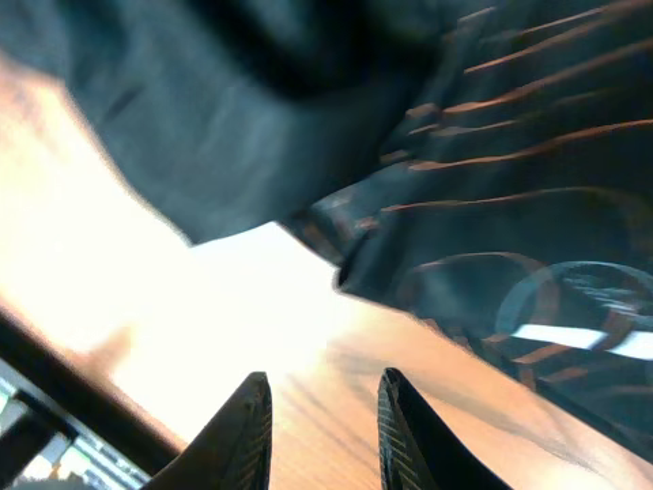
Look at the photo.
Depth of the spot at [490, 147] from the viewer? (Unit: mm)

133 millimeters.

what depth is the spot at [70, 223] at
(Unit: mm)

202 millimeters.

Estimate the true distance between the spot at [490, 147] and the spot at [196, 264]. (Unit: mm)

126 millimeters.

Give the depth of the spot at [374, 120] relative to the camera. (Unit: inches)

5.4 inches.

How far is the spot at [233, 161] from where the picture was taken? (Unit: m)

0.157 meters.

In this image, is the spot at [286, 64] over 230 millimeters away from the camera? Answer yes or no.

No.

